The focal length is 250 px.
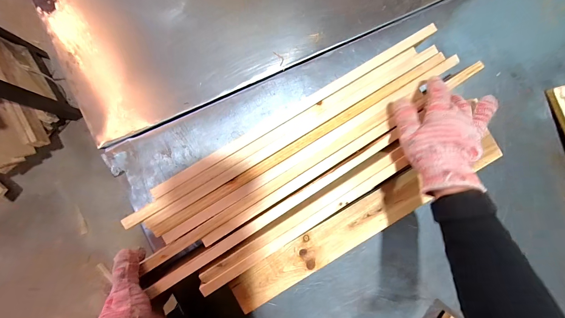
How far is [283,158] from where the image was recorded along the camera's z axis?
0.356 metres

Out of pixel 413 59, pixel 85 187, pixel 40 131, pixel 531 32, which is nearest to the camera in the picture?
pixel 413 59

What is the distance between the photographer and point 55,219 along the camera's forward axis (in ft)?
3.601

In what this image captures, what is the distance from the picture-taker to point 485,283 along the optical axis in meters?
0.260

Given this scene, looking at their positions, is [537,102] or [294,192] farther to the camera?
[537,102]

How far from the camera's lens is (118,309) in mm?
287

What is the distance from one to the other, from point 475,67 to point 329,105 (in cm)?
24.6

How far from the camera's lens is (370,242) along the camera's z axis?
42.2 centimetres

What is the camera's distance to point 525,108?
18.39 inches

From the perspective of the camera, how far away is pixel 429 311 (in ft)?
1.391

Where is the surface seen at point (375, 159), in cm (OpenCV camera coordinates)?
(13.7, 0.1, 36.7)

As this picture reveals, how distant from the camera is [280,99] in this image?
16.53 inches

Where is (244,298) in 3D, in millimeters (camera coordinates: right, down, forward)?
(-58, 213, 380)

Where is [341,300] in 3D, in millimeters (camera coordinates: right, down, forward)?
(98, 234, 412)

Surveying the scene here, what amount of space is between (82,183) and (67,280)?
0.439 metres

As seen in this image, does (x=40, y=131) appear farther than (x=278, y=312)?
Yes

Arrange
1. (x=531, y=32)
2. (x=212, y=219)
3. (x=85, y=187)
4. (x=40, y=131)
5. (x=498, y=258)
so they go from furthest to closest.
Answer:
(x=85, y=187), (x=40, y=131), (x=531, y=32), (x=212, y=219), (x=498, y=258)

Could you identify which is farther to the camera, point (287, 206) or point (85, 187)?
point (85, 187)

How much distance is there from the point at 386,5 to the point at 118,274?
23.15 inches

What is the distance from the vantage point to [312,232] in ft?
1.303

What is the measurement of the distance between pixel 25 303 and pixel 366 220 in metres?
1.523

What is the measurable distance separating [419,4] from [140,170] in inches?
22.18

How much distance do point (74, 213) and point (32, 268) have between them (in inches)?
11.71
